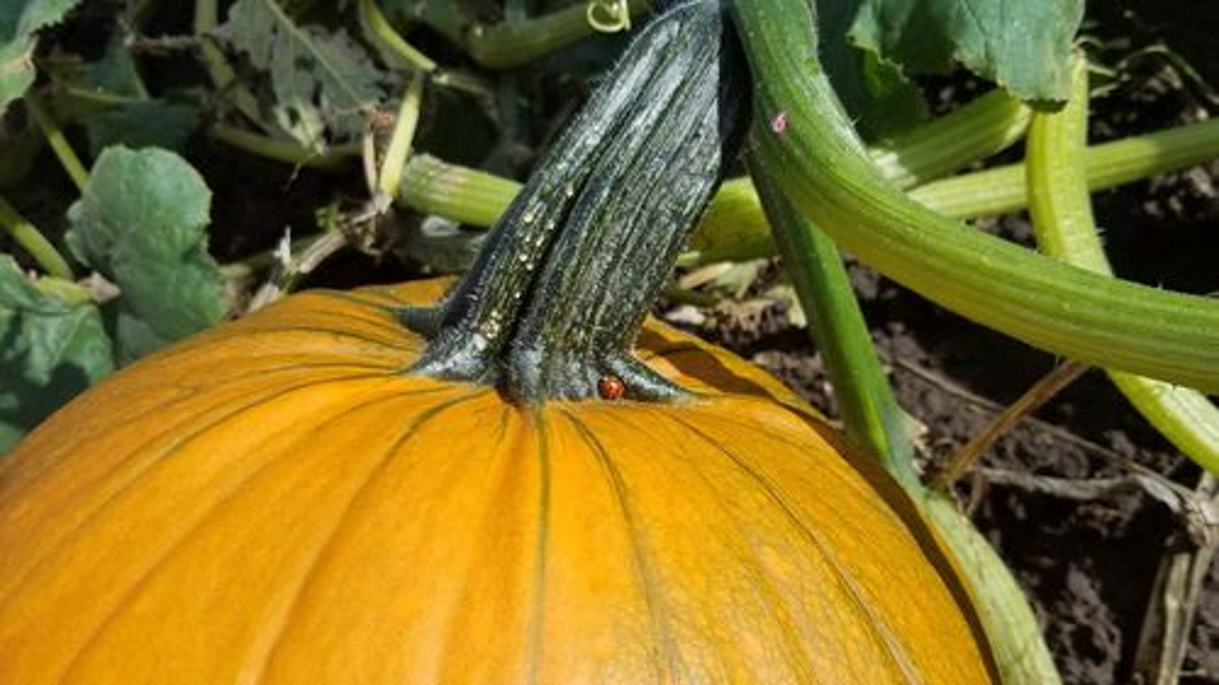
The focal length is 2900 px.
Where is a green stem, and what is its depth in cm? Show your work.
Location: (842, 337)
Edges: (766, 174), (908, 488)
Size in the image = sqrt((908 - 766)**2 + (488 - 174)**2) = 345 px
Real size ~ 11.4 cm
Depth = focal length * real size / size in the image = 2900 * 11.4 / 345 = 95.8 cm
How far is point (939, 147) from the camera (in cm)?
107.0
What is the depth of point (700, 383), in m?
0.897
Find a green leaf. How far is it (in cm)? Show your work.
Location: (149, 247)
Edges: (125, 149), (171, 340)
Size in the image = sqrt((171 - 125)**2 + (340 - 149)**2) = 196 px
Real size ~ 6.9 cm
Depth = focal length * real size / size in the image = 2900 * 6.9 / 196 = 102.1 cm
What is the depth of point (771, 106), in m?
0.872
